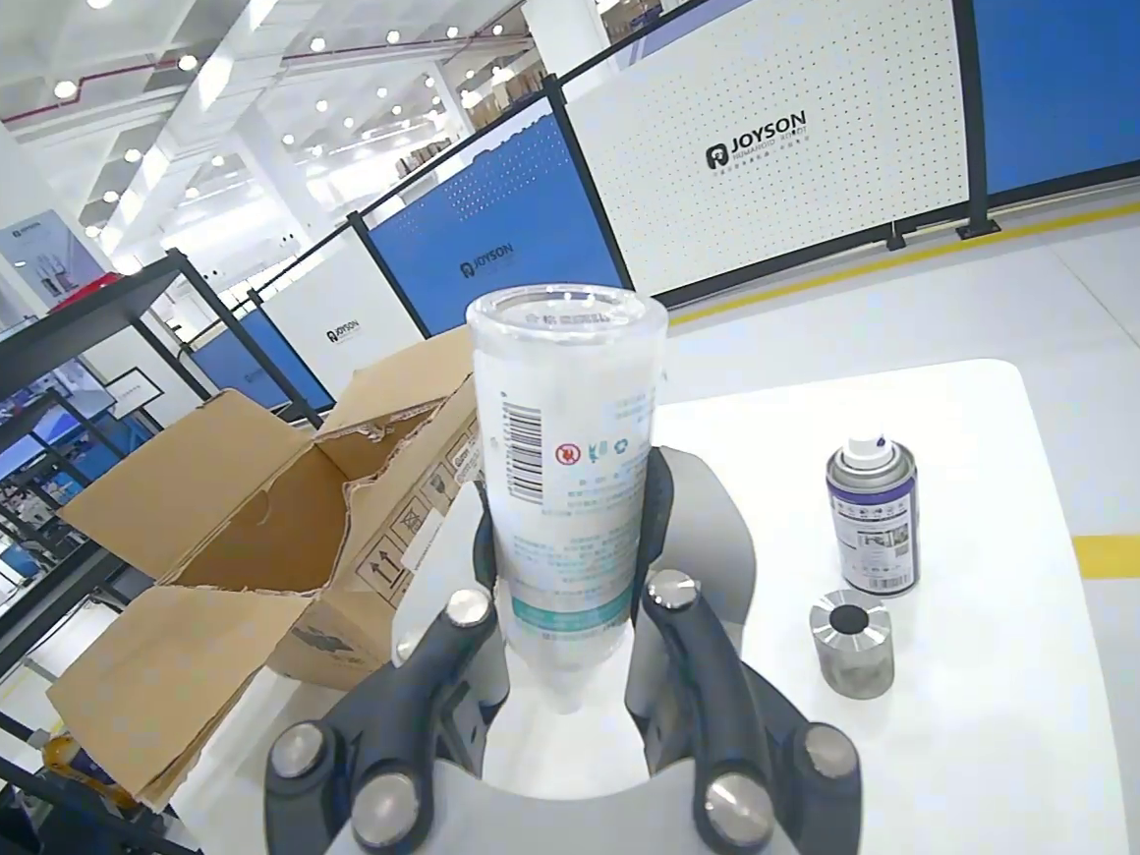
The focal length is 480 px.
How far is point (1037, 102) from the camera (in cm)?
154.9
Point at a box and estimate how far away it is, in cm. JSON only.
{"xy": [279, 541], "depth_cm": 54.4}
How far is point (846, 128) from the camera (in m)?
1.83
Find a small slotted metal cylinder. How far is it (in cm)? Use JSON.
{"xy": [851, 625], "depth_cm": 24.4}
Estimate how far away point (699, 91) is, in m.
1.92
